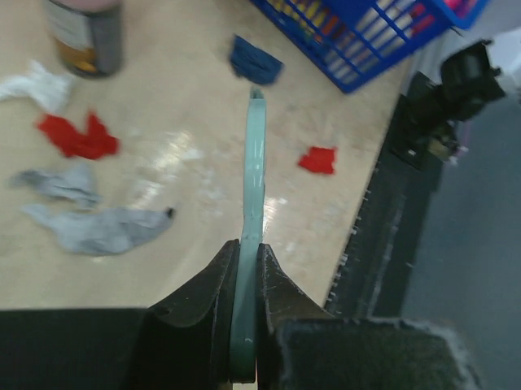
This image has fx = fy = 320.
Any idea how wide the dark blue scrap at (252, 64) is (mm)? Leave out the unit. 44
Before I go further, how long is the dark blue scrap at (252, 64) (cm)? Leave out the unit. 7.2
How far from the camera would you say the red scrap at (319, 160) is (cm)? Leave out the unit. 46.3
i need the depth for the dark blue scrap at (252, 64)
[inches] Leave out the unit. 17.5
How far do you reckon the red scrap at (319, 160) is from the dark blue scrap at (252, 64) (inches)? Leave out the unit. 6.5
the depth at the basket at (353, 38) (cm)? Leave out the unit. 43.0
